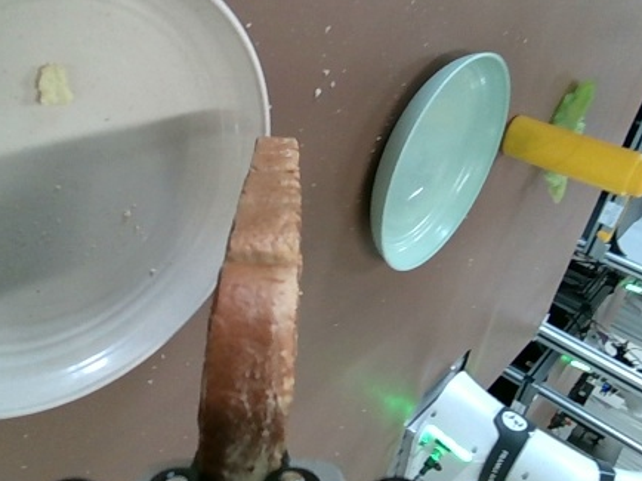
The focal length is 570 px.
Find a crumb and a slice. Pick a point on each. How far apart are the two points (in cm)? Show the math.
Crumb: pixel (55, 85), depth ≈ 21.4 cm
Slice: pixel (256, 286), depth ≈ 11.7 cm
Difference in the image plane ≈ 10.3 cm
Depth difference = 21.4 - 11.7 = 9.7 cm
Total distance = √(difference in the image plane² + depth difference²) = √(10.3² + 9.7²) = 14.1 cm
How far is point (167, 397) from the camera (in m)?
0.369
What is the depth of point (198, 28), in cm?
24.4
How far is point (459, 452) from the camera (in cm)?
87.5
